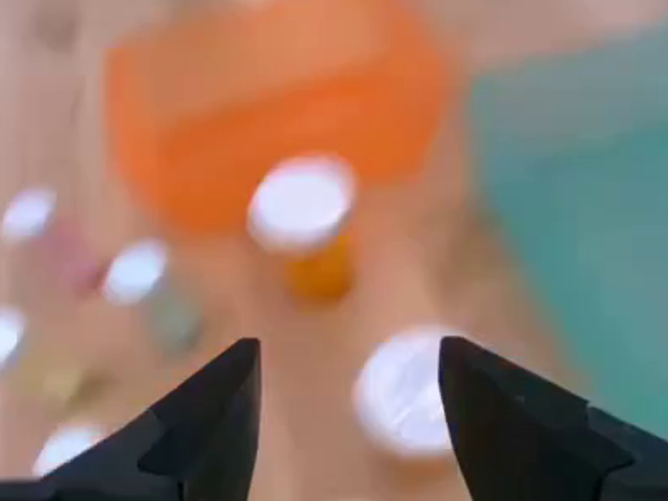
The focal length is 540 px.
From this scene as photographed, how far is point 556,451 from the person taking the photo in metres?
0.069

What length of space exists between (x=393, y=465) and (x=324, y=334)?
0.070 m

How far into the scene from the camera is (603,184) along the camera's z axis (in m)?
0.299

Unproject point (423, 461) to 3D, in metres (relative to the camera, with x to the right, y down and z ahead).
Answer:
(0.038, 0.091, 0.229)

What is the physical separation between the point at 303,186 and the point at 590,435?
0.190 m

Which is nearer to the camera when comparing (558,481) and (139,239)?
(558,481)

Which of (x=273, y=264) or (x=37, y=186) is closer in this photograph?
(x=273, y=264)

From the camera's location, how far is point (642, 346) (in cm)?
24.3

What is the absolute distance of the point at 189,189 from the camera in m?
0.294

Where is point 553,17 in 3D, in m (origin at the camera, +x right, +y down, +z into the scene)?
(0.150, -0.160, 0.379)

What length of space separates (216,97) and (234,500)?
13.56 inches

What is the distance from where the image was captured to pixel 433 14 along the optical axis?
0.400m

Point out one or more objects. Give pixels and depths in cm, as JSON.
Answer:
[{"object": "white cap", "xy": [403, 388], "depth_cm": 18.9}]

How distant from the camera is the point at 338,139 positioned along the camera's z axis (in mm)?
294

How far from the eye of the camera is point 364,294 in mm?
283

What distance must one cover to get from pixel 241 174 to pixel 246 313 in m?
0.076

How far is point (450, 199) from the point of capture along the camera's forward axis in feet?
1.023

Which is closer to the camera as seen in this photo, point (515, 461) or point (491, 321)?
point (515, 461)
